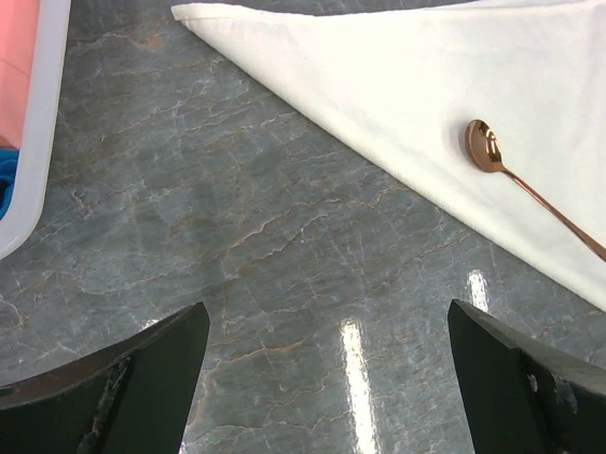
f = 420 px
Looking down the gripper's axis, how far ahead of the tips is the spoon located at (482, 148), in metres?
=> 0.238 metres ahead.
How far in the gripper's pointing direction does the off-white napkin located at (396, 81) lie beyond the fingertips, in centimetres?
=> Approx. 29.1 centimetres.
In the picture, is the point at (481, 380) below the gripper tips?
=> Yes.
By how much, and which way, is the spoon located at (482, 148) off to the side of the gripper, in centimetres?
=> Approximately 13.8 centimetres to the right.
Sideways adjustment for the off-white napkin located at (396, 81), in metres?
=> Approximately 0.061 metres to the right.
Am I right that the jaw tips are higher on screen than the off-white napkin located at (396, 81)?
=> No.
